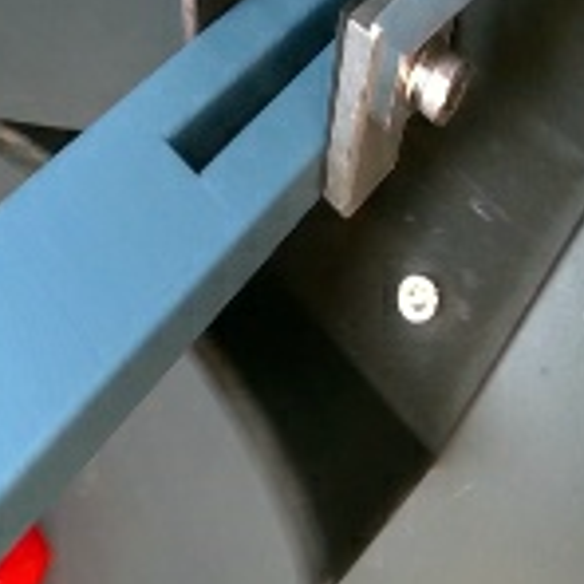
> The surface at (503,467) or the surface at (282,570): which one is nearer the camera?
the surface at (503,467)
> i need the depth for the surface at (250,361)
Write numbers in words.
fifteen centimetres
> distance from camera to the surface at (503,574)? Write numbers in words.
eighteen centimetres
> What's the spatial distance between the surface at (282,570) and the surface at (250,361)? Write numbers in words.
eight centimetres
